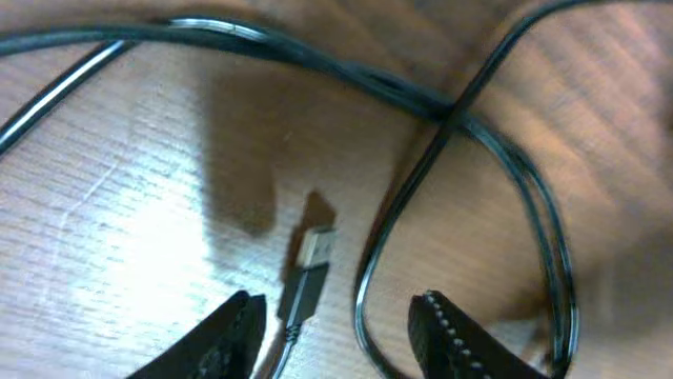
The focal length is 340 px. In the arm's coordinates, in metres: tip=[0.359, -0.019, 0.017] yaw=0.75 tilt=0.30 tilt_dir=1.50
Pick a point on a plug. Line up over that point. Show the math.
Plug: pixel (317, 247)
Spot straight below the gripper: (320, 267)
Offset right in the picture ≈ -0.001 m
Offset up in the picture ≈ 0.008 m
Picture right, in the arm's axes = (cos(yaw), sin(yaw)) = (cos(0.75), sin(0.75)) = (0.732, 0.682)
Picture up, in the arm's axes = (-sin(yaw), cos(yaw)) = (-0.682, 0.732)
Move = offset right × picture right + offset up × picture up = -0.001 × (0.732, 0.682) + 0.008 × (-0.682, 0.732) = (-0.006, 0.005) m
Target = tip + move = (0.359, -0.019) + (-0.006, 0.005) = (0.353, -0.014) m
Length of the move = √((-0.006)² + 0.005²) = 0.008 m
Lined up before the move (within 0.02 m)? 0.008 < 0.02, so yes
